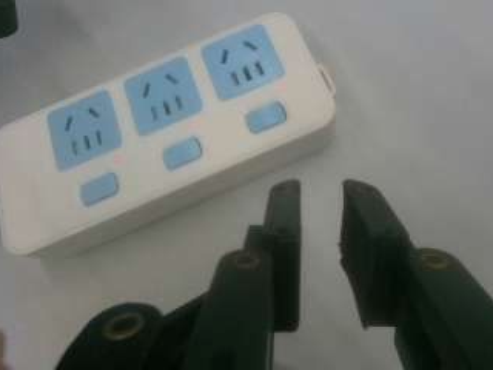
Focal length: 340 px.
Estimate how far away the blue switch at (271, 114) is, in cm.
15.2
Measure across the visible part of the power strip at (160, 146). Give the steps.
Actual span ≈ 7.2 cm
Edge pixels: (129, 74), (185, 205)
Span in pixels = √((185 − 129)² + (205 − 74)²) = 142 px
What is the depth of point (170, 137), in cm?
15.5
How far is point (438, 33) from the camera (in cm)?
18.9
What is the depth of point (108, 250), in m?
0.176
